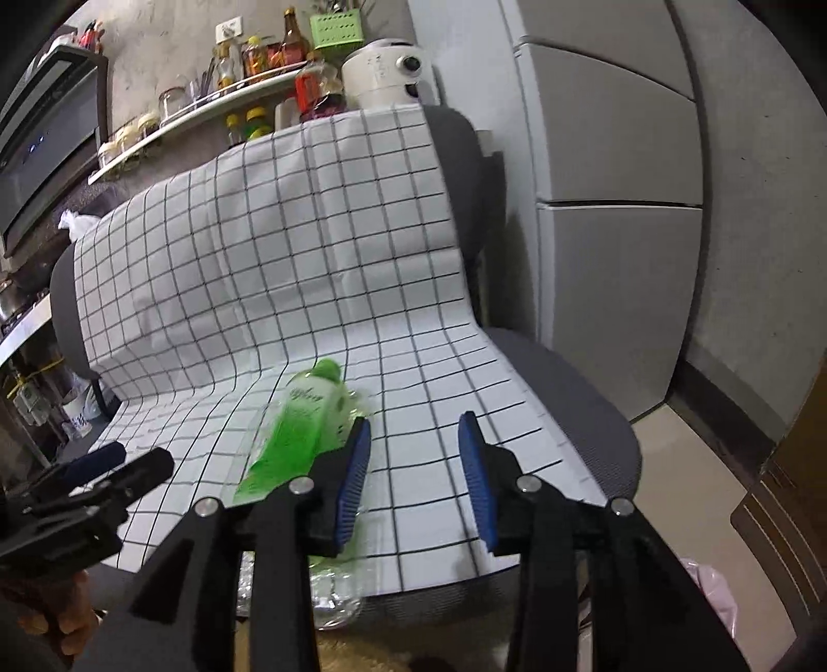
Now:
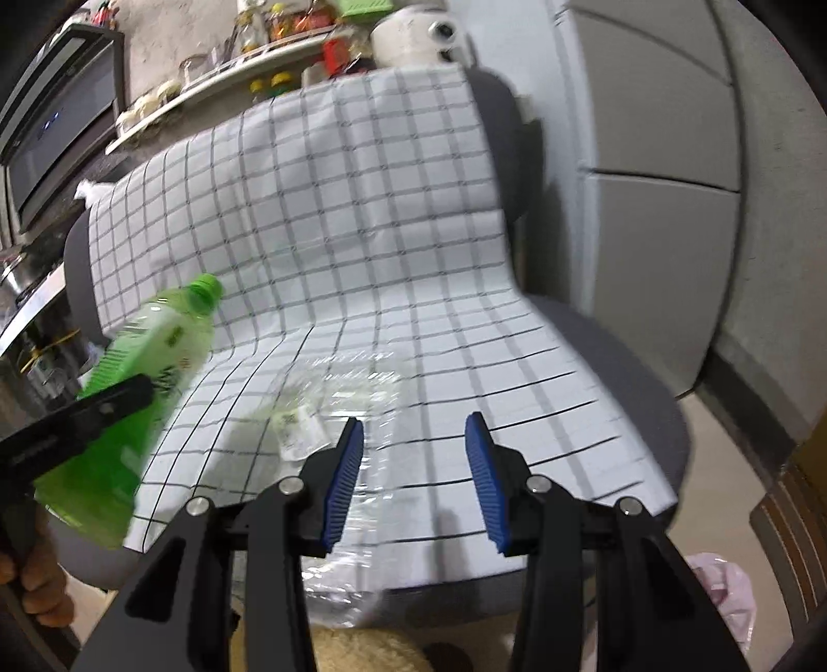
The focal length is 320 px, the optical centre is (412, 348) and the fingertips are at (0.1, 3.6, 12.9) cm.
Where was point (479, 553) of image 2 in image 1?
[440, 565]
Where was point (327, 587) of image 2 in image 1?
[315, 594]
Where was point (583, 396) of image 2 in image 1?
[533, 424]
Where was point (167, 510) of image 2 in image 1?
[161, 537]
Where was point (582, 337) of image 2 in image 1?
[533, 368]
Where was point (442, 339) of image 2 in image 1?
[405, 375]
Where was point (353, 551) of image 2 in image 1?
[333, 565]
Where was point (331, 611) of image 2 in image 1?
[320, 615]
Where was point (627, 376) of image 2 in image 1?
[576, 403]
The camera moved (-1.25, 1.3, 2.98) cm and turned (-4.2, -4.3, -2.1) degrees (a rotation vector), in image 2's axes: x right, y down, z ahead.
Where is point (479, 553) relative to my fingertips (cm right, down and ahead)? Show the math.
In image 1: (440, 565)
Lens distortion: too large to triangulate
Depth by eye ≈ 14.5 cm
Right of the camera ≈ 3.6 cm
Down from the camera ≈ 11.2 cm
From the fingertips = (right, down, depth) - fingertips = (3.6, 11.2, 14.5) - (0.1, 3.6, 12.9) = (3.5, 7.6, 1.6) cm
Between the fingers? no
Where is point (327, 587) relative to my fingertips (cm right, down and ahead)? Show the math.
In image 1: (315, 594)
Lens distortion: too large to triangulate
Depth by eye ≈ 13.7 cm
Right of the camera ≈ -4.7 cm
Down from the camera ≈ 13.4 cm
From the fingertips = (right, down, depth) - fingertips = (-4.7, 13.4, 13.7) - (0.1, 3.6, 12.9) = (-4.8, 9.8, 0.8) cm
Between the fingers? no
